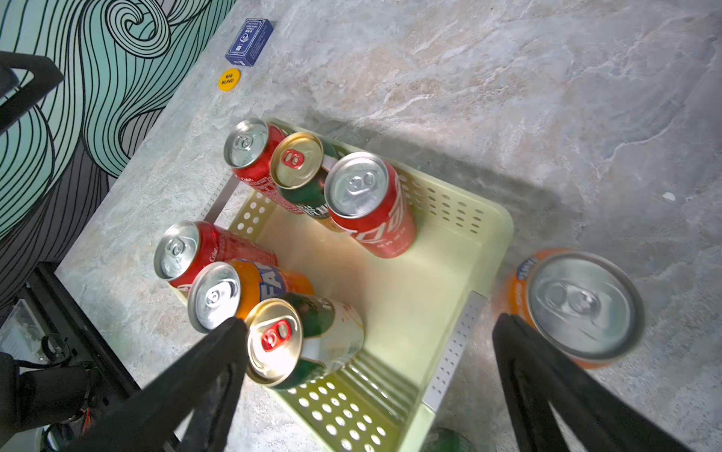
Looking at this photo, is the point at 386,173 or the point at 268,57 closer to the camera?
the point at 386,173

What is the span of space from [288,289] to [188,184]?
1.132ft

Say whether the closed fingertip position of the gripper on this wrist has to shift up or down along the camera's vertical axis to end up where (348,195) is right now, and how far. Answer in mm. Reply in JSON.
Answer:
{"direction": "up", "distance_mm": 72}

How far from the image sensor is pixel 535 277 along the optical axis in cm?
15.3

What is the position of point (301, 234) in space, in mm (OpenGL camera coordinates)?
(-87, -14, -344)

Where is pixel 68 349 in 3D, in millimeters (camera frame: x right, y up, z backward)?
(-463, -183, -395)

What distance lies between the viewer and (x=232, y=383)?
86mm

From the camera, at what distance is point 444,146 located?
33.7cm

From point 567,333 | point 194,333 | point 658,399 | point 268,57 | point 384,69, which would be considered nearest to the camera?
point 567,333

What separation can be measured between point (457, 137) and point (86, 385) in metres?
0.61

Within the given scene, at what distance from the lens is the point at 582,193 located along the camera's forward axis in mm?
268

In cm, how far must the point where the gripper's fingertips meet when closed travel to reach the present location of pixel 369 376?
18.6

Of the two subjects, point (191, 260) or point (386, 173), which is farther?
point (191, 260)

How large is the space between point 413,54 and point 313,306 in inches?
15.90

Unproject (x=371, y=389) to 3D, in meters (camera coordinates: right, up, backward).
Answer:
(0.006, -0.153, -0.251)

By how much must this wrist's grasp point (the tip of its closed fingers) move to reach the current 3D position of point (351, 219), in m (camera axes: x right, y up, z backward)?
(-0.016, 0.054, -0.105)

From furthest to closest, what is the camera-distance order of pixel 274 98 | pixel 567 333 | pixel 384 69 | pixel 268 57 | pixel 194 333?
1. pixel 268 57
2. pixel 274 98
3. pixel 384 69
4. pixel 194 333
5. pixel 567 333

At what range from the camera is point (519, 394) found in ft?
0.26

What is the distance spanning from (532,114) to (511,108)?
25mm

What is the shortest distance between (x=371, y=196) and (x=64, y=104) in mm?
648

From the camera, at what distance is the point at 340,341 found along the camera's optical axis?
0.713 feet

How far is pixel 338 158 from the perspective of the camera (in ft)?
0.78

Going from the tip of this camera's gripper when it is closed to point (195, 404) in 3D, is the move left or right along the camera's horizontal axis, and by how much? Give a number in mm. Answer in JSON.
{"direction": "left", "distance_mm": 48}

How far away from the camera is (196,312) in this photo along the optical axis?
0.21 m

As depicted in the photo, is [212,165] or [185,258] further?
[212,165]

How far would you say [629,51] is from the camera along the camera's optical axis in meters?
0.31

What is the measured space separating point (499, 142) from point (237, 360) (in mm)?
340
